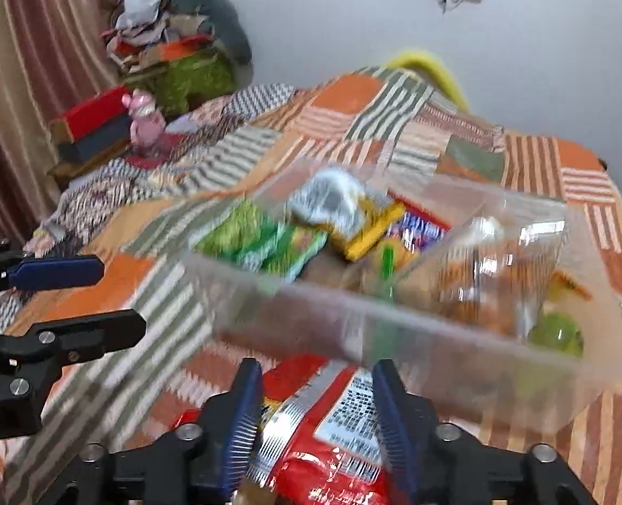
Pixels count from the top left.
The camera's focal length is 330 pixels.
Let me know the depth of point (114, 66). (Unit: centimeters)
135.7 cm.
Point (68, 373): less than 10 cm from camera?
No.
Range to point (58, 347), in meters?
0.093 m.
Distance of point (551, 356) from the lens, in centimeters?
11.2 cm.
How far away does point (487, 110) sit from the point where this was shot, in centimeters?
127.4 cm.
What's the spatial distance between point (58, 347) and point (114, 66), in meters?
1.901 m.
